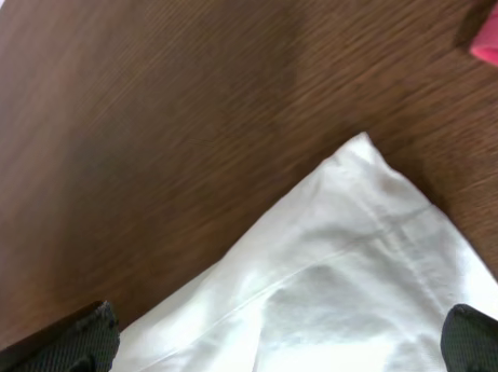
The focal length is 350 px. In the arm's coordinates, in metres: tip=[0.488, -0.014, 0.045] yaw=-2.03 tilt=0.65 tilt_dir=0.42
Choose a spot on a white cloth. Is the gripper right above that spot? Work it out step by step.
White cloth: at (312, 312)
Spot straight below the gripper: (346, 277)
Gap right in the picture ≈ -0.015 m
Gap up in the picture ≈ -0.017 m
Picture right, in the arm's axes = (cos(yaw), sin(yaw)) = (cos(-2.03), sin(-2.03)) = (-0.443, -0.896)
Picture up, in the arm's axes = (-sin(yaw), cos(yaw)) = (0.896, -0.443)
Move = gap right * picture right + gap up * picture up = -0.015 * (-0.443, -0.896) + (-0.017) * (0.896, -0.443) = (-0.009, 0.021) m
Target = tip + move = (0.488, -0.014) + (-0.009, 0.021) = (0.479, 0.007) m
Length of the move = sqrt((-0.009)^2 + 0.021^2) = 0.023 m
Lined up (within 0.02 m)? 0.023 >= 0.02, so no
